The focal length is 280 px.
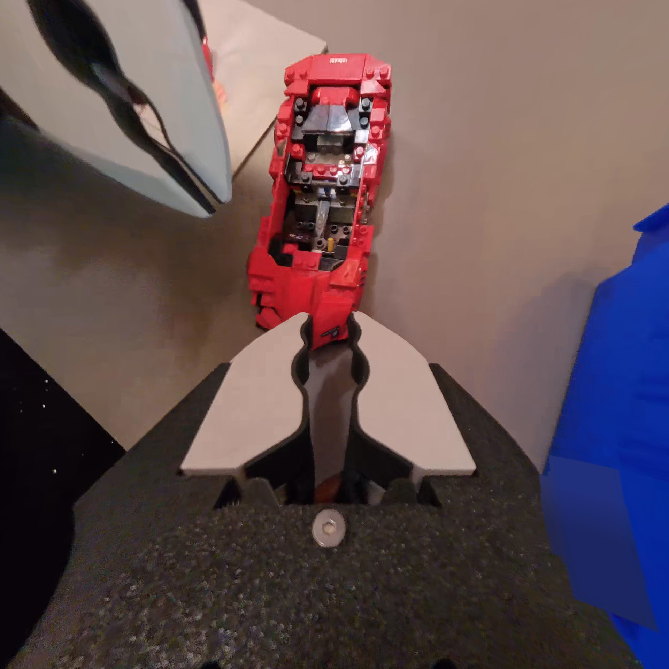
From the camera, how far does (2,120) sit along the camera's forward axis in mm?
244

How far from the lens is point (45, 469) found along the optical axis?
21.1 centimetres

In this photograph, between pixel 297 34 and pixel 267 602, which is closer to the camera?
pixel 267 602

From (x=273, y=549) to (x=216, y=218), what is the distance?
210 millimetres

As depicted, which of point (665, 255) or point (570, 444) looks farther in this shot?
point (570, 444)

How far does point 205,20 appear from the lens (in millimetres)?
222

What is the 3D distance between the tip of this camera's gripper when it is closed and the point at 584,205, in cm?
16.5

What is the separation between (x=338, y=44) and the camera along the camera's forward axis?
0.202 meters

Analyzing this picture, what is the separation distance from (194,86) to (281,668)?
0.143m

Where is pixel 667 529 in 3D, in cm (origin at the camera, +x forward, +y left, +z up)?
(7.9, -9.4, -5.5)

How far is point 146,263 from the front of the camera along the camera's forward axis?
8.19 inches

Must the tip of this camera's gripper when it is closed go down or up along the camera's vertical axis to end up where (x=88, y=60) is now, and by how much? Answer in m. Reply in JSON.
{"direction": "up", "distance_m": 0.087}

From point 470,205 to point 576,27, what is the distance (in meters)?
0.131

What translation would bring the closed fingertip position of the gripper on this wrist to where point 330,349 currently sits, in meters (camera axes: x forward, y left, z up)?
(0.036, 0.001, -0.018)

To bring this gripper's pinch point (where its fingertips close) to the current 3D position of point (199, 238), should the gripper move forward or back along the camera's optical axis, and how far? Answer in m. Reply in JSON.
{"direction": "forward", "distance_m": 0.059}

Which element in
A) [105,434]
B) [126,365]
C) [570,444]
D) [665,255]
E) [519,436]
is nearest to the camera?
[665,255]

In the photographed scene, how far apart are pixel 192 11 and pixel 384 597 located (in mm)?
163

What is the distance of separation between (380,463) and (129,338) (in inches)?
8.30

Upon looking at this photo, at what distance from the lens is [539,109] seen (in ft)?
0.576

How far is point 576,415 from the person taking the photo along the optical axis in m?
0.139

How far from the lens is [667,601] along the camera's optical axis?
7.3 cm

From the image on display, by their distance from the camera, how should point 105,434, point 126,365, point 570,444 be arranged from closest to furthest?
point 570,444 → point 126,365 → point 105,434

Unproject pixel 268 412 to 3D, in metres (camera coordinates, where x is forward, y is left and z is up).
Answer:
(0.077, 0.018, -0.021)

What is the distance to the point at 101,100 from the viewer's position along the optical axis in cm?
9.0

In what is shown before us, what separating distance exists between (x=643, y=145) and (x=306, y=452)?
0.252m

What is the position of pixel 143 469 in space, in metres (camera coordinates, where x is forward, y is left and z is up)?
(0.063, 0.043, -0.030)

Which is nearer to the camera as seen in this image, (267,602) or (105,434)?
(267,602)
